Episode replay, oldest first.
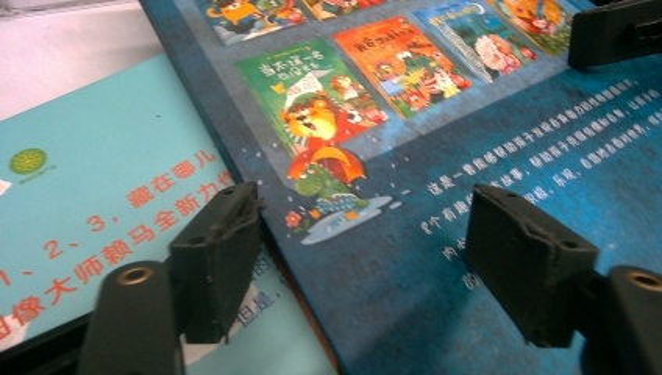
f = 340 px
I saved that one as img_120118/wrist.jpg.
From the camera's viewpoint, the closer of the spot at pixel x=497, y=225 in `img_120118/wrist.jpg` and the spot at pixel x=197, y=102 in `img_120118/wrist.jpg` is the spot at pixel x=497, y=225 in `img_120118/wrist.jpg`.
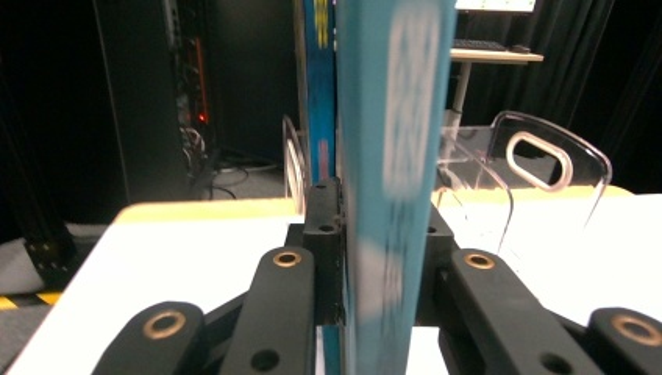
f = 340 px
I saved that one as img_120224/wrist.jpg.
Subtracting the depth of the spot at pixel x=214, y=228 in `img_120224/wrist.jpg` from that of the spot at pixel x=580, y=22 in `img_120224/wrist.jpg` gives sixty-nine inches.
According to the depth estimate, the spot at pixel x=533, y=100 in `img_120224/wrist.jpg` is ninety inches from the camera.
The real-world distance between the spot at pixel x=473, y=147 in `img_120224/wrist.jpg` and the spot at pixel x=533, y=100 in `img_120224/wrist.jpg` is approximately ninety-two inches.
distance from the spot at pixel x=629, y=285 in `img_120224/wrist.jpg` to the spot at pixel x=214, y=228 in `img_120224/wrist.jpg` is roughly eighteen inches
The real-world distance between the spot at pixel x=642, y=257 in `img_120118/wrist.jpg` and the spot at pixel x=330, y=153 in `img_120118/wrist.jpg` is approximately four inches.
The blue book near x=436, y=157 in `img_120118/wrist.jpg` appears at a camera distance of four inches.
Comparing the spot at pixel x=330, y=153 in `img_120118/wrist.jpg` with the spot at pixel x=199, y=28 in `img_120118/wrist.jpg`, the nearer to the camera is the spot at pixel x=330, y=153 in `img_120118/wrist.jpg`.
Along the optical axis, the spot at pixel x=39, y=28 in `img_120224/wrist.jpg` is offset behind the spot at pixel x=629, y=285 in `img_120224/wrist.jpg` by twenty-five inches.
